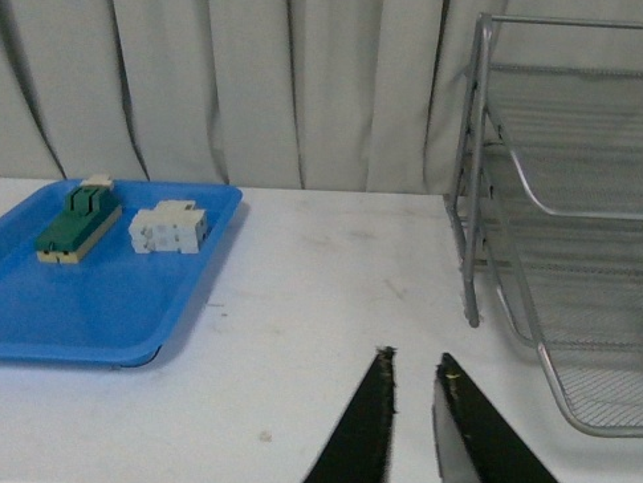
I'd like to know the distance between the white block at pixel (169, 227) and the spot at pixel (533, 68). Tell me briefly.
Estimated: 46.6 cm.
quick check: the white block at pixel (169, 227) or the rack at pixel (472, 181) closer to cam? Tell me briefly.
The rack.
What distance separates the rack at pixel (472, 181) from the spot at pixel (257, 250)? Tell me briefly.
roughly 26.0 cm
what depth is the spot at pixel (275, 29) at
Tell me briefly.
Roughly 62.3 cm.
what is distance of the green-topped switch at pixel (80, 219) to the camera
Tell me briefly.
Around 63.0 cm.
How far off is the spot at pixel (257, 250) from whoever took this picture? Tell me briefly.
It's 62.7 cm away.
